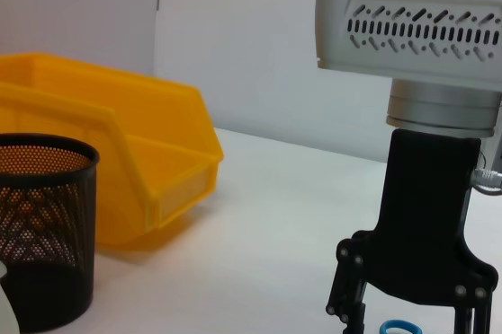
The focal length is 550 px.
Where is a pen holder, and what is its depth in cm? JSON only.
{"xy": [40, 247], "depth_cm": 32.7}
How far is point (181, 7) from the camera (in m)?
0.851
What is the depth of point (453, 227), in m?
0.274
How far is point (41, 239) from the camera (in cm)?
32.5
